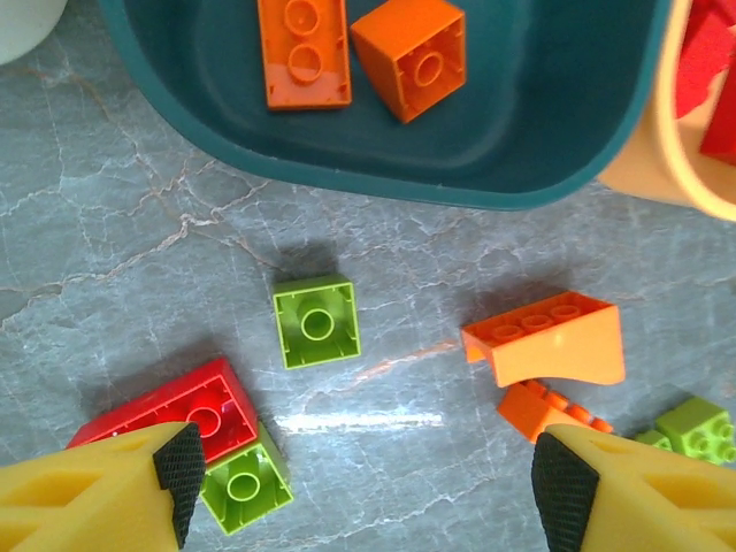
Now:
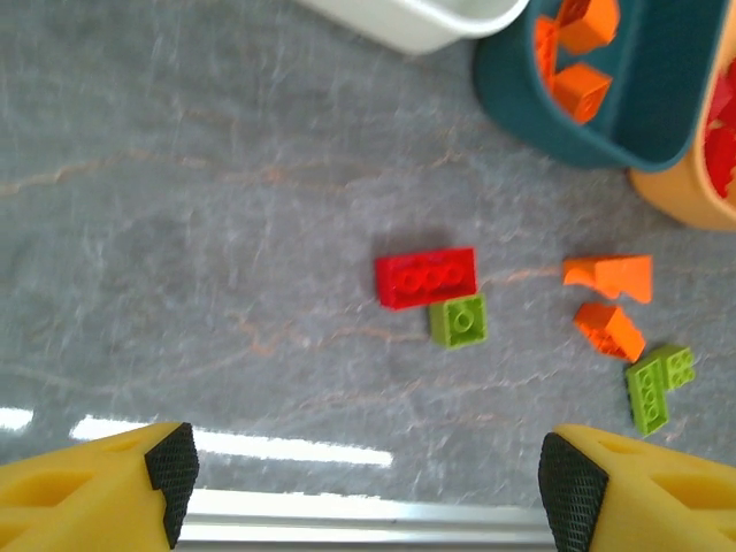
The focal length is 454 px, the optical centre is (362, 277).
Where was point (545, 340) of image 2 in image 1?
[448, 449]
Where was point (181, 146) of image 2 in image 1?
out of view
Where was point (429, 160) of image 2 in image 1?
[150, 241]
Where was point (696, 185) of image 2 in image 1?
[679, 187]
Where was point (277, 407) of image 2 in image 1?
out of view
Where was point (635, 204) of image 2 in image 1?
[604, 196]
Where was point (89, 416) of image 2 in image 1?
out of view
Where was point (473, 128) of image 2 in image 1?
[225, 162]
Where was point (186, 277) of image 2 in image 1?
out of view
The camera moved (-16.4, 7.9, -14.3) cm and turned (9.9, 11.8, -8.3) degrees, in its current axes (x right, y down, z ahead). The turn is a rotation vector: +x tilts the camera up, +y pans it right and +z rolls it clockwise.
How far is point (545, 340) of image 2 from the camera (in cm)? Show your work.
In image 1: (448, 449)
Lens distortion: small
With the camera's turn undone = (448, 449) rotated by (-9.9, -11.8, 8.3) degrees = (323, 548)
Disparity in x = 323 - 545 = -222 px
Pixels from centre = 323 - 362 = -39 px
Depth = (focal length * move right - pixels from centre * move ahead) / disparity = (454 * (-16.4) - (-39) * (-14.3)) / (-222) = (-7445.6 - 557.7) / (-222) = -8003.3 / (-222) = 36.1 cm
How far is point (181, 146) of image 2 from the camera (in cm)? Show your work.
In image 1: out of view, so can't triangulate
Estimated depth ~ 24.0 cm
